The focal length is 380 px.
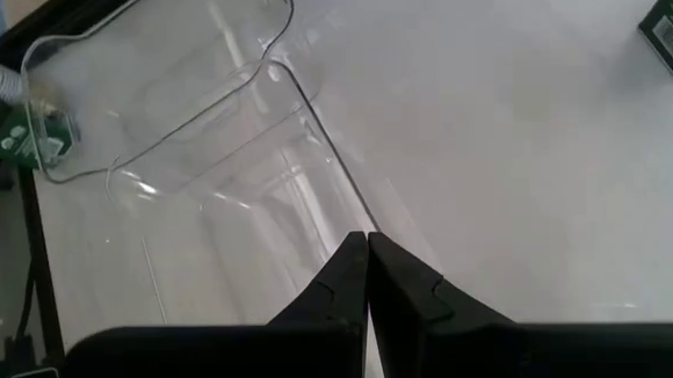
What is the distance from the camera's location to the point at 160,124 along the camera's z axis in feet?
1.41

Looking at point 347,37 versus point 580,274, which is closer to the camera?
point 580,274

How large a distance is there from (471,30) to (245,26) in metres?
0.25

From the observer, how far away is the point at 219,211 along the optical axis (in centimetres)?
37.8

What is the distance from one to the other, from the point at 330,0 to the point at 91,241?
37.7 centimetres

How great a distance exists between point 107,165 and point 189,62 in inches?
6.14

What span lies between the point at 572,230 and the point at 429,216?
10.7 cm

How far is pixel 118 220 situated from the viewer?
0.41m

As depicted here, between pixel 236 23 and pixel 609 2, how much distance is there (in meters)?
0.37

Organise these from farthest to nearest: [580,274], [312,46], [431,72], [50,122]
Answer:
[50,122] > [312,46] > [431,72] > [580,274]

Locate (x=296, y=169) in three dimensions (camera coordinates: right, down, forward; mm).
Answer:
(-39, -19, 366)

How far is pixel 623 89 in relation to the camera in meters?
0.30

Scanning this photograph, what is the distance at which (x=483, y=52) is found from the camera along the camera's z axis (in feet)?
1.13

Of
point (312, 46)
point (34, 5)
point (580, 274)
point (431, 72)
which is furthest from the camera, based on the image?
point (34, 5)

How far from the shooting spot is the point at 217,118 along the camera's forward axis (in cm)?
40.7

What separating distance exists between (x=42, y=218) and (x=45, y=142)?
93 mm

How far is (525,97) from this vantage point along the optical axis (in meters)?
0.32

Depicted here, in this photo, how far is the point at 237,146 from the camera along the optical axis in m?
0.39

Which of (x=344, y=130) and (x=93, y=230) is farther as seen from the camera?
(x=93, y=230)

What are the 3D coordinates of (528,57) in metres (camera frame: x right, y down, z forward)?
(0.170, -0.117, 0.331)

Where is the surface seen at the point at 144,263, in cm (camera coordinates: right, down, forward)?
(-20.0, 7.8, 38.8)

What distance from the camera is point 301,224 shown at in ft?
1.15

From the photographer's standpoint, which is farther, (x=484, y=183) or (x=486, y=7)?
(x=486, y=7)
